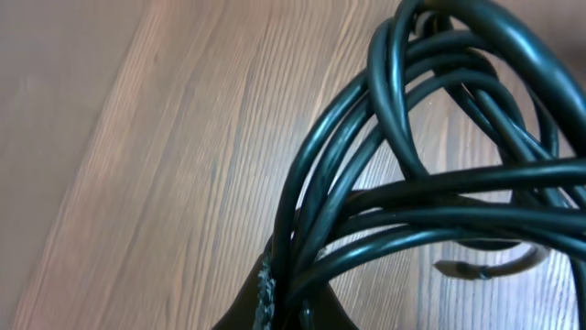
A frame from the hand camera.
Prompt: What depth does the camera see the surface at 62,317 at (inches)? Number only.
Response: 17.1

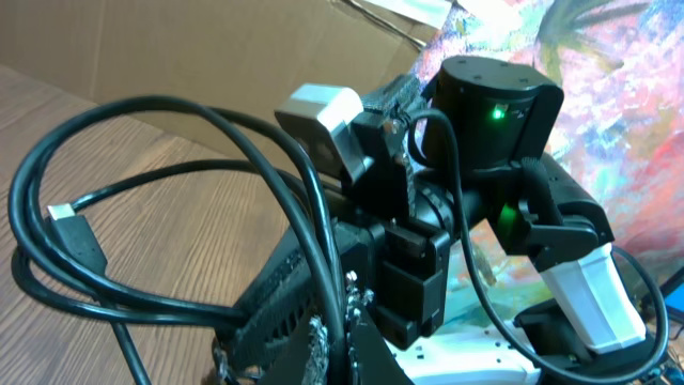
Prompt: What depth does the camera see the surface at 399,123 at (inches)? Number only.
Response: 6.1

